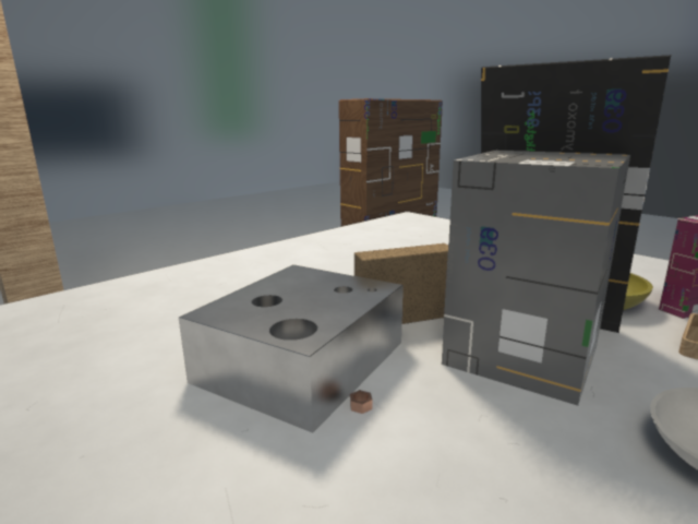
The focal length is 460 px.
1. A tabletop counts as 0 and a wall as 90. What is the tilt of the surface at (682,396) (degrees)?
About 62°.
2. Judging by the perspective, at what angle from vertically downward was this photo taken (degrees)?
About 72°.
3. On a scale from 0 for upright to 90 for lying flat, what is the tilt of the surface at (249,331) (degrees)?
About 89°.
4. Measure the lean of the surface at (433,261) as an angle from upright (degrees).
About 0°.
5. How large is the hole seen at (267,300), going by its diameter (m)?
About 0.026 m.
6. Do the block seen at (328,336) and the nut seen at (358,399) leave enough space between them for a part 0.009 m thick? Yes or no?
No.
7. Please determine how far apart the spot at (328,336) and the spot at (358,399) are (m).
About 0.060 m.
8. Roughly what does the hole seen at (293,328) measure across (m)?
About 0.035 m.
